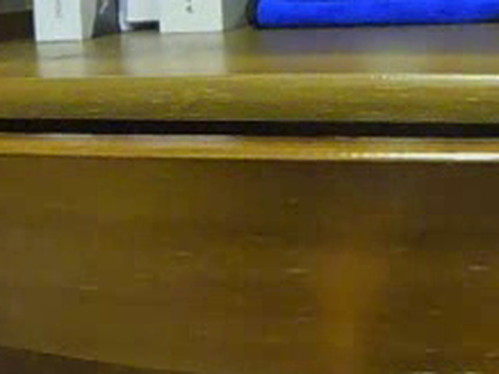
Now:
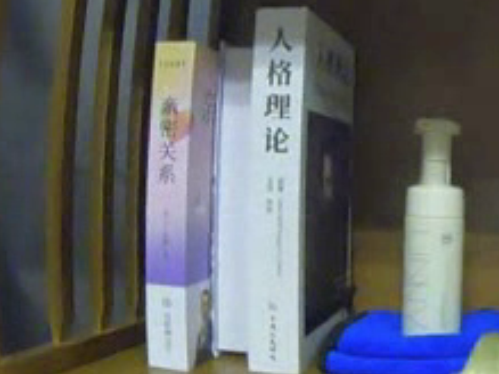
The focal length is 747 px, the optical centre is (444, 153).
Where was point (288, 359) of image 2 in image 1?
[209, 10]
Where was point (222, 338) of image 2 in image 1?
[131, 6]
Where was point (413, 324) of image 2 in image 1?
out of view
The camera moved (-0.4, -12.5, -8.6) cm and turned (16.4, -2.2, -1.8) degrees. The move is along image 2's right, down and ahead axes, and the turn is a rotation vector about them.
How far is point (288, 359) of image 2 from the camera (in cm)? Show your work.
In image 1: (209, 10)
Lens distortion: too large to triangulate
Depth by eye ≈ 44.3 cm
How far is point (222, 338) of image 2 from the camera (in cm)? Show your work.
In image 1: (131, 6)
Lens distortion: too large to triangulate
Depth by eye ≈ 47.3 cm
